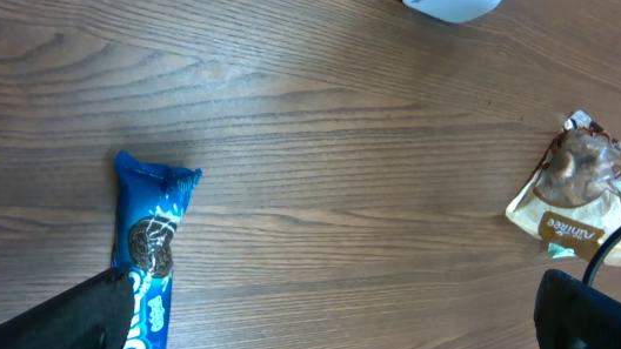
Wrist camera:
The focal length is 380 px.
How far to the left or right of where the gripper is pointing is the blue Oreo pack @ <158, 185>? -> For the blue Oreo pack @ <158, 185>: 0.122 metres left.
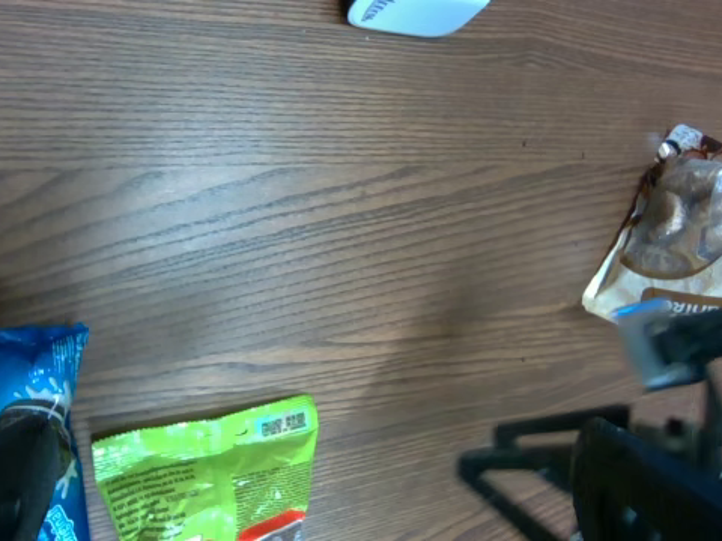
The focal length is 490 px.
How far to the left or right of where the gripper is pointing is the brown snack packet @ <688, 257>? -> For the brown snack packet @ <688, 257>: 0.312 metres right.
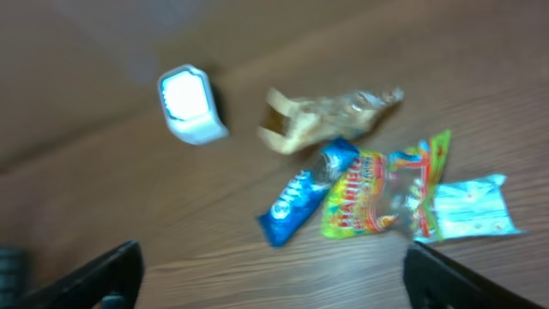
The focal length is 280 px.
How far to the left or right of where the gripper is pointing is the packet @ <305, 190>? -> For the packet @ <305, 190>: 0.049 metres right.
